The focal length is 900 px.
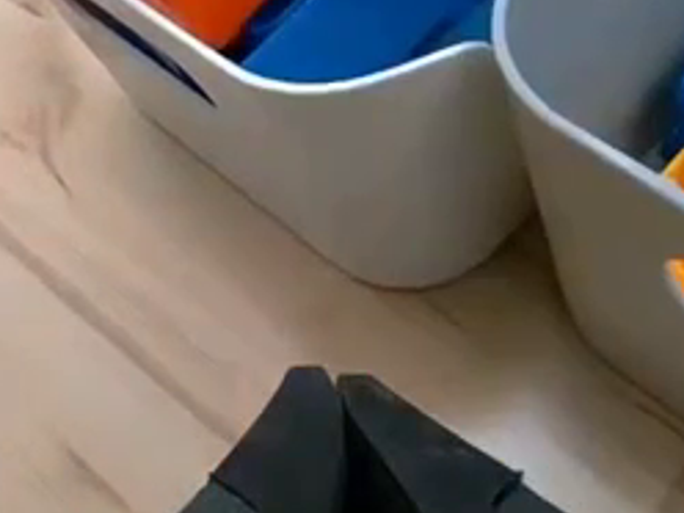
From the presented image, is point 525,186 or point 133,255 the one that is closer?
point 525,186

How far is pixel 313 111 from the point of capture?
135mm

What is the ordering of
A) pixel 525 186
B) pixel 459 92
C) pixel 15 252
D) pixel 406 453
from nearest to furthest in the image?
pixel 406 453, pixel 459 92, pixel 525 186, pixel 15 252

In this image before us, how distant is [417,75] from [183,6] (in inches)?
1.71

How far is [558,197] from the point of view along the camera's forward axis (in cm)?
14.4

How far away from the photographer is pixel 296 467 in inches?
3.04

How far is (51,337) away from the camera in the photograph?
0.705 feet

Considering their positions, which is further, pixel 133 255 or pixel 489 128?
pixel 133 255

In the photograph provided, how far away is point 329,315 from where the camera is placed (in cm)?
20.3

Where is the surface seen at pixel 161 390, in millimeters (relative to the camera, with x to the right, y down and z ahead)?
(-42, 31, 202)

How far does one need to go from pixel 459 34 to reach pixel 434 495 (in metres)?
0.10

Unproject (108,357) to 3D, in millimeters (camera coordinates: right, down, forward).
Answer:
(-56, 24, 209)

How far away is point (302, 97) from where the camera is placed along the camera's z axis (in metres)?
0.13

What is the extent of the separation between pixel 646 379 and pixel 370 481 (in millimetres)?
106

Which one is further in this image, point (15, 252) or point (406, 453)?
point (15, 252)

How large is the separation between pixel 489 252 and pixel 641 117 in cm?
4.1

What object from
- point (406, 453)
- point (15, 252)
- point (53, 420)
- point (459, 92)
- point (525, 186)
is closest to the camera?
point (406, 453)

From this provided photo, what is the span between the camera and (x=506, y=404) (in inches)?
7.32

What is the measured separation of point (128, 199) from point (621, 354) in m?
0.13

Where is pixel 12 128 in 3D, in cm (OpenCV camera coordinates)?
(-9.6, -3.7, 25.2)

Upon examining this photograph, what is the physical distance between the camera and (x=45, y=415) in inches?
8.08

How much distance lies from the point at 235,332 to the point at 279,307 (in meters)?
0.01

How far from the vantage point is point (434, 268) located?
191mm
